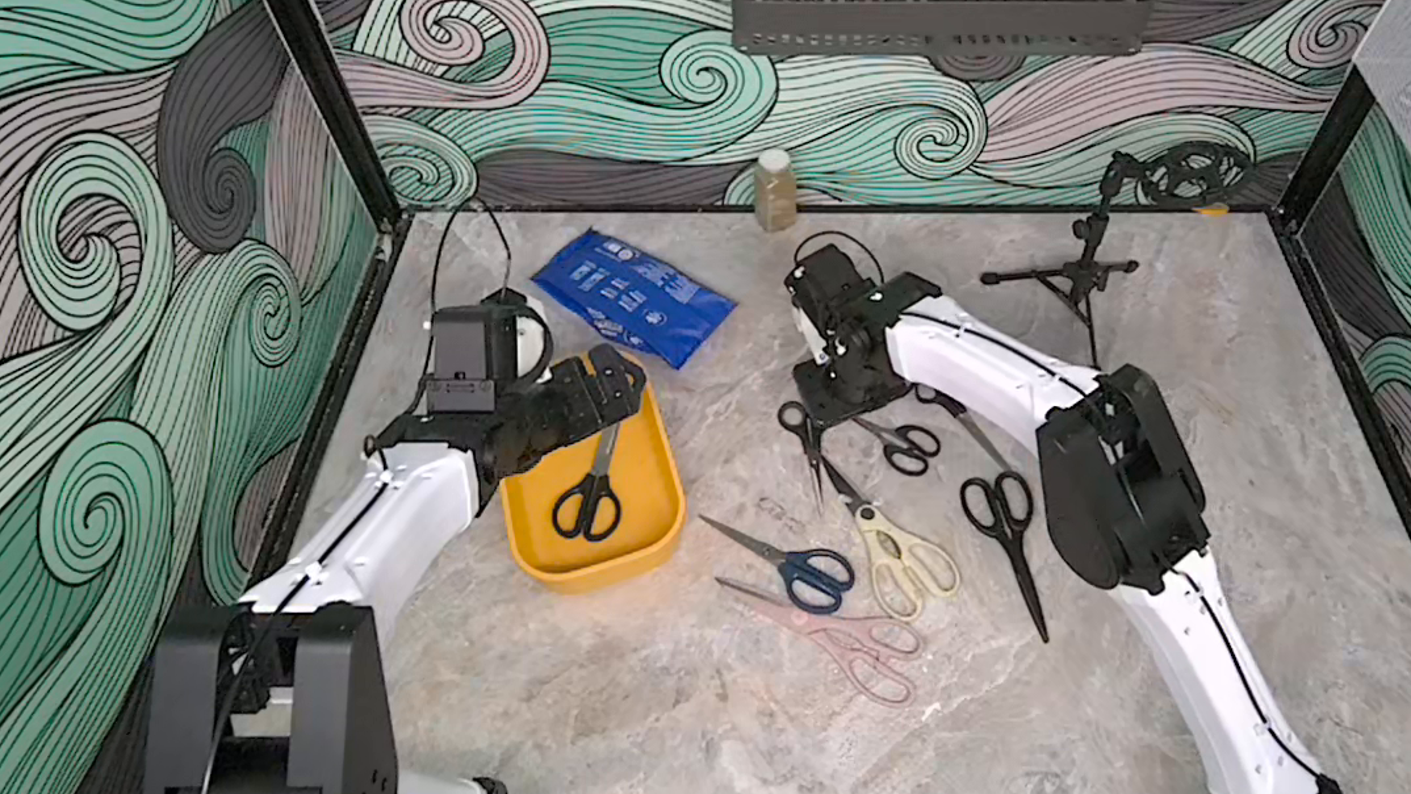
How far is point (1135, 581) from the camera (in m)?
0.632
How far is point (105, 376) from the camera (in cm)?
77.4
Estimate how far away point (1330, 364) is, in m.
1.088
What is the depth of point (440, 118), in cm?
117.2
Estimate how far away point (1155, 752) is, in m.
0.817
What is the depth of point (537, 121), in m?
1.164
